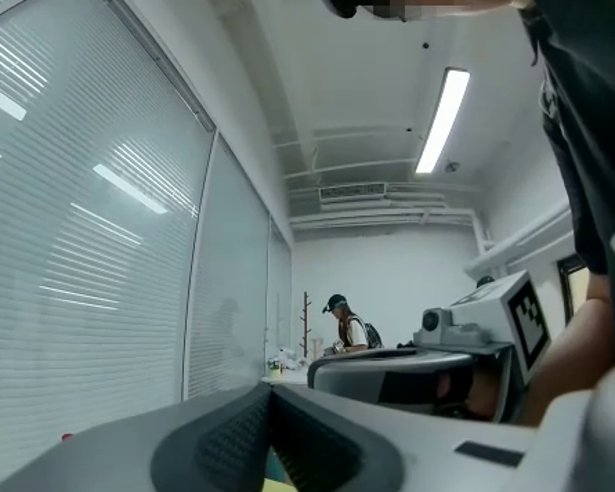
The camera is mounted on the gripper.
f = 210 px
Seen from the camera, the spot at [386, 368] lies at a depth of 0.11 meters.
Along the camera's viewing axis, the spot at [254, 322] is 1.56 meters out.
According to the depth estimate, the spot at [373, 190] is 2.80 meters from the camera.
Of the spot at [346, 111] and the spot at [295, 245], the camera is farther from the spot at [295, 245].
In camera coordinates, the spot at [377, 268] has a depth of 3.11 meters.
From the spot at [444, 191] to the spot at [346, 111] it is 2.04 meters.
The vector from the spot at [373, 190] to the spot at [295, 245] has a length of 1.41 meters.
